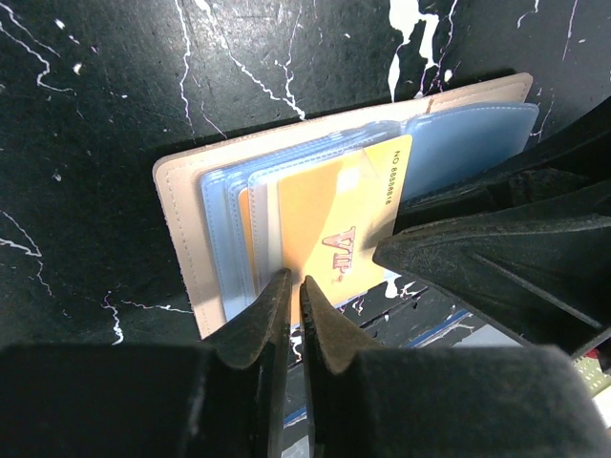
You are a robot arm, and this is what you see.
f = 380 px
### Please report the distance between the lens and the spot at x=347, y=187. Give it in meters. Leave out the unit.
0.136

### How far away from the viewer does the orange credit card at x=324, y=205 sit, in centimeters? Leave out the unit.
13.6

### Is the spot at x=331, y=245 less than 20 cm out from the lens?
Yes

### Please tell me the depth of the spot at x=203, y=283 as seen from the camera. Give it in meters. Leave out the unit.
0.139

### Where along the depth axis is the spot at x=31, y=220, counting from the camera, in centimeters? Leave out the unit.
10.2

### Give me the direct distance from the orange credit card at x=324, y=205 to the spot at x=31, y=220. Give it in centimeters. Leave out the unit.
8.9

